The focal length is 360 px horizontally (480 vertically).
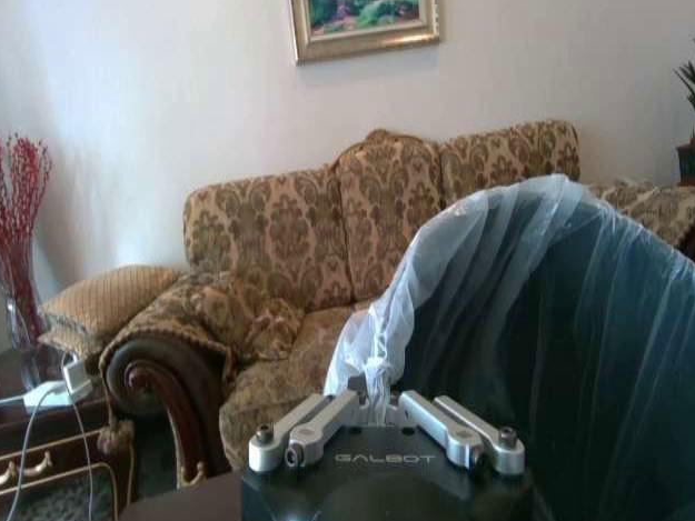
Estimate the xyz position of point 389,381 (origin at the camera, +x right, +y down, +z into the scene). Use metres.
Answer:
(0.025, 0.054, 0.212)

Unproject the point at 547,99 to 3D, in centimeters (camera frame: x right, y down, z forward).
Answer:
(120.3, -72.7, 214.4)

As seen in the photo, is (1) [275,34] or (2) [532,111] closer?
(1) [275,34]

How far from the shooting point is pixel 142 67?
6.073 feet

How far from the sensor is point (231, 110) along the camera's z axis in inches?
76.04

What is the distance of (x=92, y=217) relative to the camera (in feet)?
6.257

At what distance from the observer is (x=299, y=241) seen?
1.723m

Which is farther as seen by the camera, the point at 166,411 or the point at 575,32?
the point at 575,32

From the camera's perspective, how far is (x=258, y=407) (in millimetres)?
1152

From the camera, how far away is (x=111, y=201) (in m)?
1.910

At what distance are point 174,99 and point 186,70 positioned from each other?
12.8cm

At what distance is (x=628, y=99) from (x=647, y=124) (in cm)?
18.8

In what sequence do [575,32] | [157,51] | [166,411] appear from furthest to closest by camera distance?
[575,32] > [157,51] > [166,411]

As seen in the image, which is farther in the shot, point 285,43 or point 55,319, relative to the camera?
point 285,43

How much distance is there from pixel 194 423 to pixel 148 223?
1105 mm

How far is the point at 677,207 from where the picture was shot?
1330 millimetres

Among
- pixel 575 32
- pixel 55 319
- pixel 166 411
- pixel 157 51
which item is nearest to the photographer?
pixel 166 411

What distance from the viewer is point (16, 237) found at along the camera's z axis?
1.708m

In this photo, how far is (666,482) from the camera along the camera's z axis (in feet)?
0.782

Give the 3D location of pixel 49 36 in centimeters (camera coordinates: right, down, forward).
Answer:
(-144.1, -81.4, 178.0)

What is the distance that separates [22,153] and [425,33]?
6.887 feet

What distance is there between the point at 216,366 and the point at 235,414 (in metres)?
0.156

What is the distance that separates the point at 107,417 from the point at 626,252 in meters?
1.437
